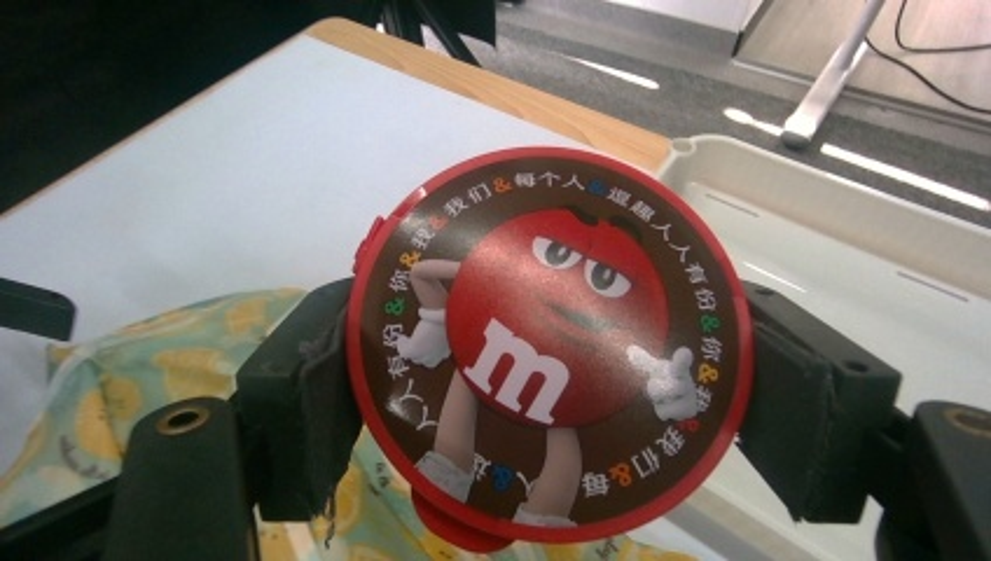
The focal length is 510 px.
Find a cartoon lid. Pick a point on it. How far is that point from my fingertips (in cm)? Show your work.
Where the fingertips would meet: pixel (534, 309), depth ≈ 11.2 cm
Cartoon lid: pixel (548, 321), depth ≈ 7.9 cm
Forward = object depth − fingertip depth = 7.9 − 11.2 = -3.3 cm
Right of the fingertips ≈ 0.0 cm
Down from the fingertips ≈ 0.0 cm
Straight-line distance = √(forward² + right² + down²) = √((-3.3)² + 0.0² + 0.0²) = 3.3 cm
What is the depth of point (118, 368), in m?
0.260
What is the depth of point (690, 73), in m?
1.490
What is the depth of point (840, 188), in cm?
29.0
